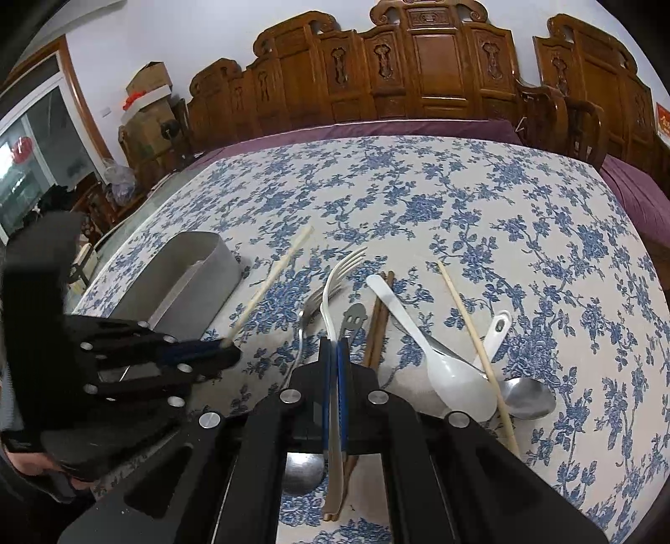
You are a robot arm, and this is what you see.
Q1. What's the depth to the surface at <180, 121>?
A1. 1.436 m

Q2. Point to a white spoon.
A2. <438, 360>

Q3. Judging by depth only, is the surface at <260, 322> nearer to the viewer than the surface at <401, 365>?
A3. nope

